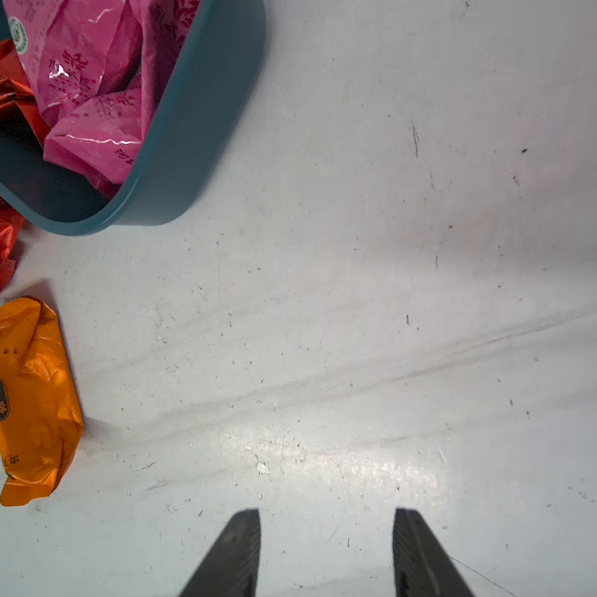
To line up with the orange-yellow tea bag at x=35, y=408, the gripper must shift left.
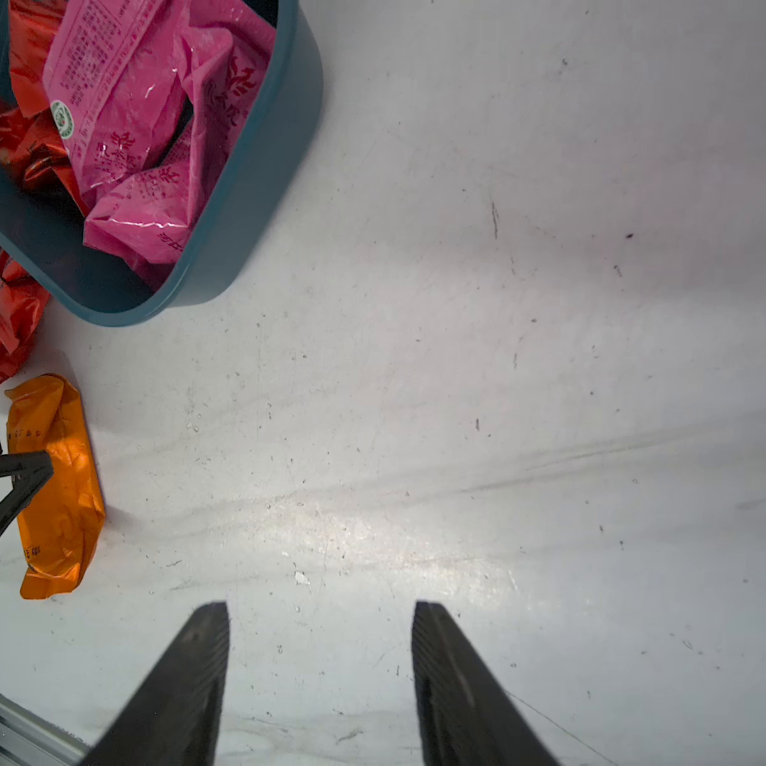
To line up with the orange-yellow tea bag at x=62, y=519, the gripper must shift left.
